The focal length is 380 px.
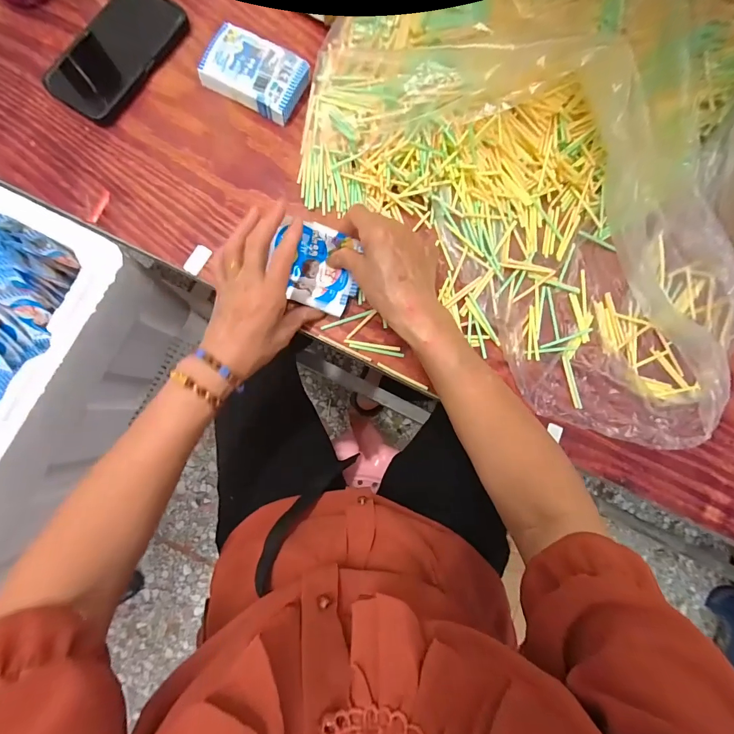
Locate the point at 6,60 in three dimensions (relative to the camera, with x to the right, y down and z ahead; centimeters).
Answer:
(-40.3, -34.2, 42.0)

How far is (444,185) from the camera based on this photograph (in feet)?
1.41

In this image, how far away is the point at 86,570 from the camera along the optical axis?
26.6 cm

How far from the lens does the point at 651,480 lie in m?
0.43

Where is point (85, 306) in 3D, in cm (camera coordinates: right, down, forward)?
(-28.9, -6.2, 38.7)

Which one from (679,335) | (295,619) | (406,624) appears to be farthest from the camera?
(679,335)

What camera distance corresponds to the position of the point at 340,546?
1.223 ft

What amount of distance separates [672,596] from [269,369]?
1.25 m

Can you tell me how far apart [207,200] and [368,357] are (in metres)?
0.25

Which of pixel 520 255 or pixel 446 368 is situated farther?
pixel 520 255

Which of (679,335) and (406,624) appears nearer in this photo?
(406,624)

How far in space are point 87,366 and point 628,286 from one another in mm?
628

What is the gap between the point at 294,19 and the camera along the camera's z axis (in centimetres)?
45.9

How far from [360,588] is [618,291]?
430mm

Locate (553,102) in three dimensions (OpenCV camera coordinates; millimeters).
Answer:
(207, -293, 417)

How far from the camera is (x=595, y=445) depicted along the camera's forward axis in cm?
42.2

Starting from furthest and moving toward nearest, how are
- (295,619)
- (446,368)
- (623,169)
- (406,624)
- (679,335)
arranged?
(679,335), (623,169), (446,368), (295,619), (406,624)

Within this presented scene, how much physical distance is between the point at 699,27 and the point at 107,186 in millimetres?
640

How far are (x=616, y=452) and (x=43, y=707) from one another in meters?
0.51

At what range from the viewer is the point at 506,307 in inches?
16.77

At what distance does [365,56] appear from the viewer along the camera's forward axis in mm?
407

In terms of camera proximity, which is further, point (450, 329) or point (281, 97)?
point (281, 97)

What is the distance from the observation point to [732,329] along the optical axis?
0.44 meters
